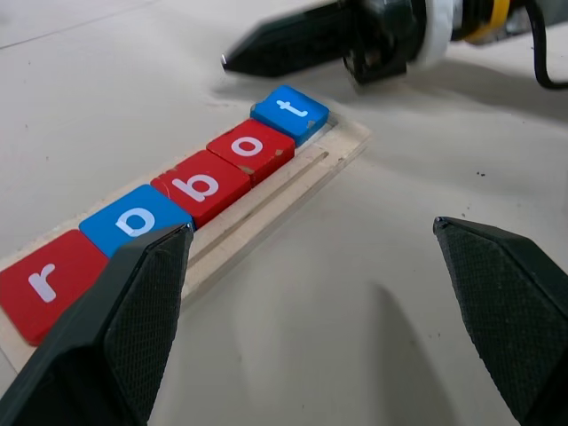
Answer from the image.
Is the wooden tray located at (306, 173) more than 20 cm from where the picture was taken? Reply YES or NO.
NO
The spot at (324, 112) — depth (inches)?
7.0 in.
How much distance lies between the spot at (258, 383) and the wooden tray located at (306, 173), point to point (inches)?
Somewhere around 3.6 in.
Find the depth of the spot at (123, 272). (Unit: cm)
It's 7.0 cm away.
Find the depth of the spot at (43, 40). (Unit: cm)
The camera is 24.8 cm from the spot at (43, 40).
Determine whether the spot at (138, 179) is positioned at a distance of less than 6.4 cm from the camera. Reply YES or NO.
NO
